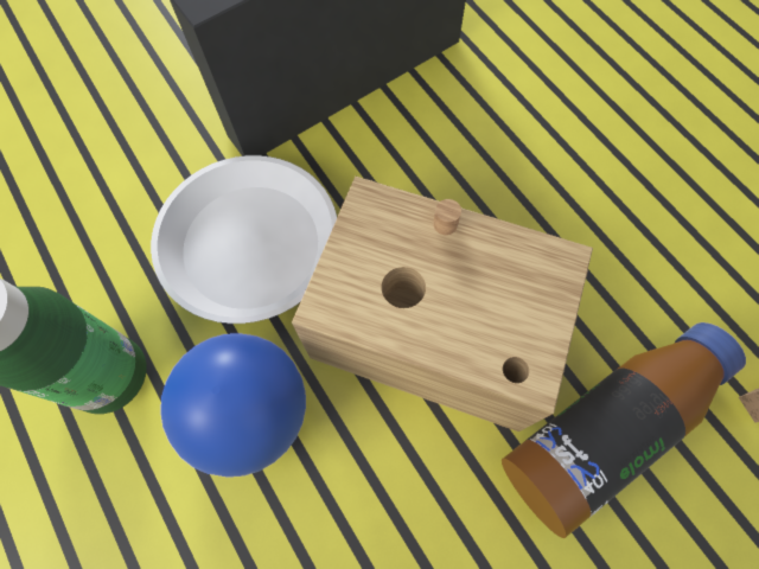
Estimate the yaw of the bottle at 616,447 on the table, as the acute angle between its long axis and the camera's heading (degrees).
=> 56
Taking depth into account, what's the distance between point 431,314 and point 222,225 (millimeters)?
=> 153
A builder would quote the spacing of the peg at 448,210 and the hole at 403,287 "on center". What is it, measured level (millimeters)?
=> 38
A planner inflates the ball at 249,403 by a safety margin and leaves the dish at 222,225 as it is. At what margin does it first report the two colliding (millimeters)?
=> 14
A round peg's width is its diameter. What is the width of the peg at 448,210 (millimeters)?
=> 12
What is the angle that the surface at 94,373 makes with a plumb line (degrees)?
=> 0
